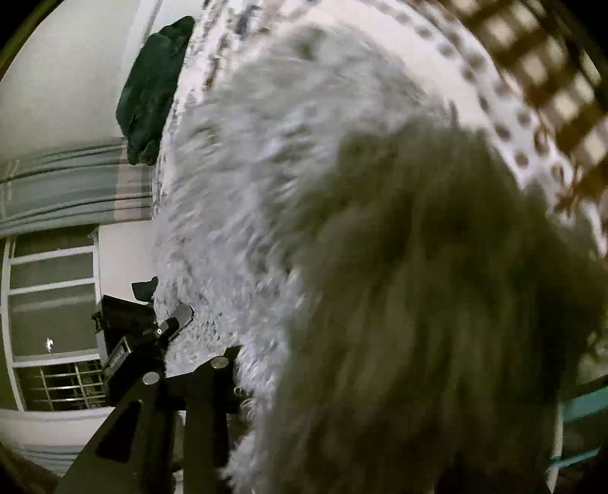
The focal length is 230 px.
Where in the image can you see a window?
(49, 304)

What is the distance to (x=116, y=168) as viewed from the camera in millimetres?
1384

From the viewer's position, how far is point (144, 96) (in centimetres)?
78.5

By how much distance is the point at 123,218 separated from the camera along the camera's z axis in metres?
1.300

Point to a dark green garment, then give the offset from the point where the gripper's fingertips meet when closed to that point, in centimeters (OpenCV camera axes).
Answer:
(152,87), offset (-73.6, -86.0, 61.2)

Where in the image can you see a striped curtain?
[68,186]

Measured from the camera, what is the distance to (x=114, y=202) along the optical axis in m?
1.280

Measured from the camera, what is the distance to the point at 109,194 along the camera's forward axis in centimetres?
128.4

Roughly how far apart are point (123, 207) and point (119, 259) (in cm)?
37.6

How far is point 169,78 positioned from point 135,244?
1.170 meters

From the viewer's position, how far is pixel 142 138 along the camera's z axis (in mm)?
929

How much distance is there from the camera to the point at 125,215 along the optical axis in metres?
1.313

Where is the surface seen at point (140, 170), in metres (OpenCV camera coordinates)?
(-1.349, -0.721, 1.517)

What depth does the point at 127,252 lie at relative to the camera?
1342 millimetres

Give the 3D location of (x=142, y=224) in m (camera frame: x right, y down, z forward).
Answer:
(-1.211, -0.243, 1.468)
